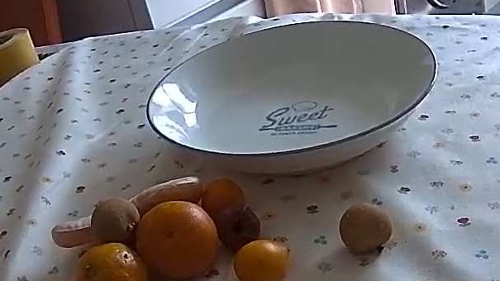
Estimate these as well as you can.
<question>Would `dist(the yellow tape roll) < dist(the kiwi)` evaluate to true, with dist measured from the camera?</question>
<answer>no</answer>
<question>Looking through the camera, which side of the lone brown fruit at 365,226 does the kiwi sit on, left or right?</question>
<answer>left</answer>
<question>To give the lone brown fruit at 365,226 more sideways clearance from the kiwi, which way should the lone brown fruit at 365,226 be slid in the image, right or left?</question>
<answer>right</answer>
<question>A horizontal line sweeps down the photo from the top edge. Which of the yellow tape roll or the kiwi does it touch first?</question>
<answer>the yellow tape roll</answer>
<question>Someone ordered these by distance from the lens, farthest first: the yellow tape roll, then the kiwi. Is that wrong or correct?</question>
<answer>correct</answer>
